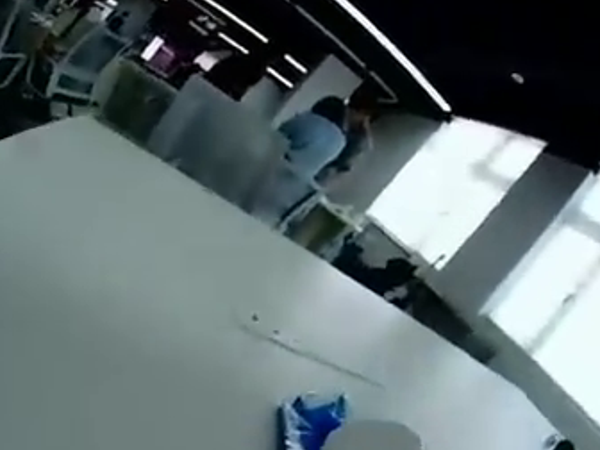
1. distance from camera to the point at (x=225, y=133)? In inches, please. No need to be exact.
About 48 inches from the camera.
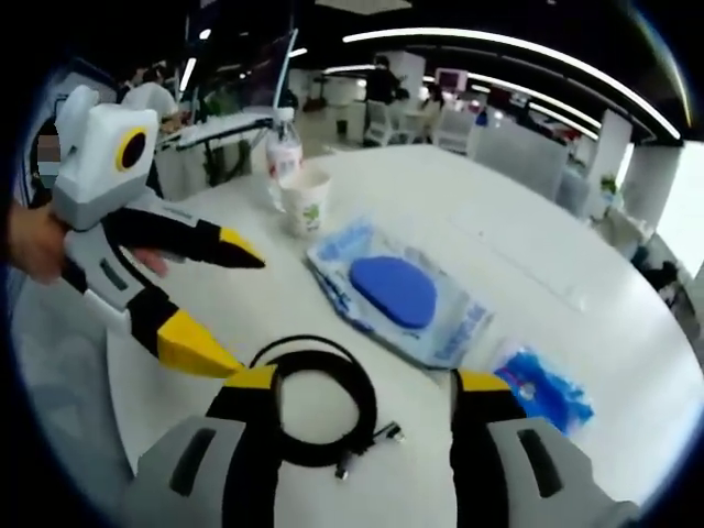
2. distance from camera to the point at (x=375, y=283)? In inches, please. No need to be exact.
About 10 inches from the camera.
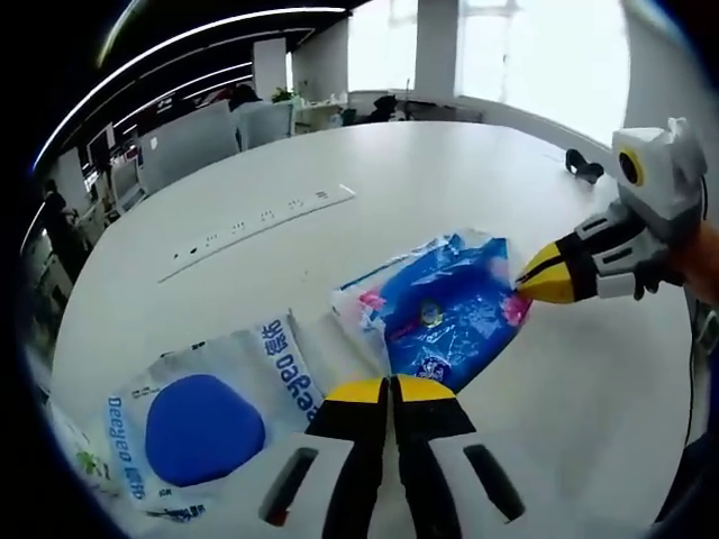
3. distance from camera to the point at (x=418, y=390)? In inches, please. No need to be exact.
About 4 inches from the camera.
